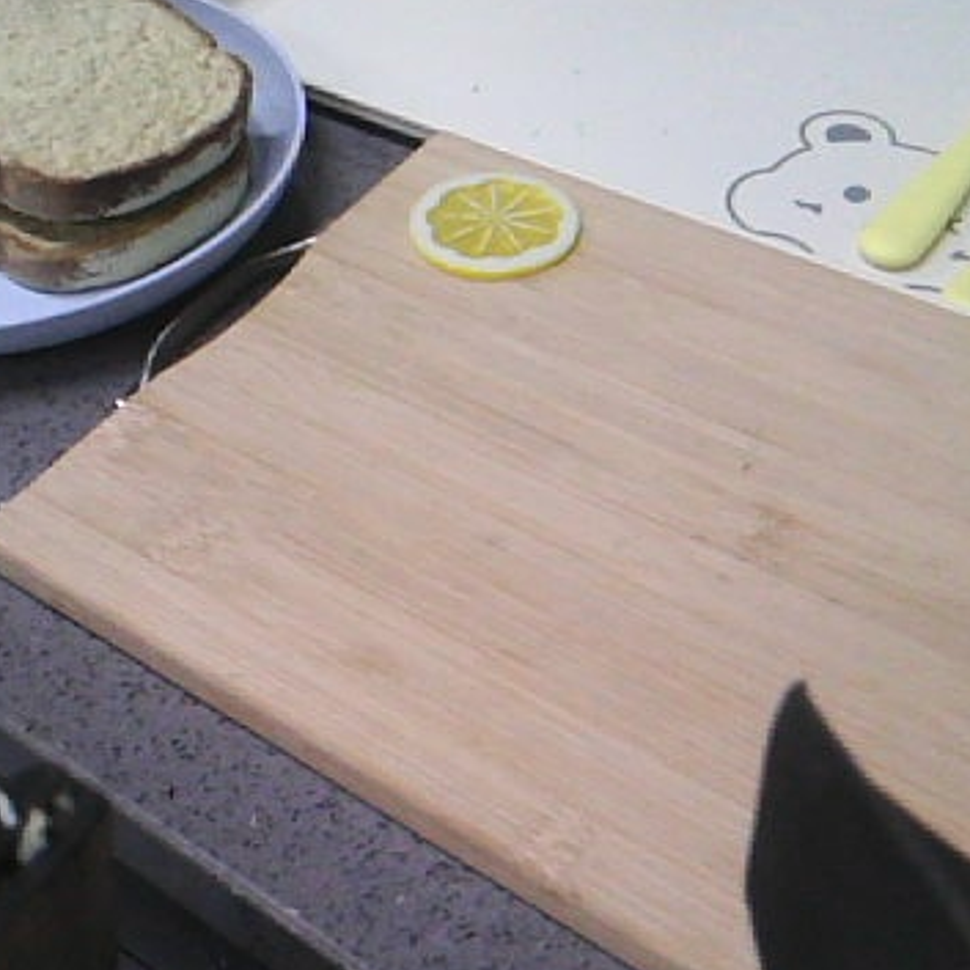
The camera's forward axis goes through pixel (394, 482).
What is the position of the bread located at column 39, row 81 relative to the gripper's fingertip point, as x, y, z in m with camera axes x right, y up, z backward? (-0.125, 0.170, -0.350)
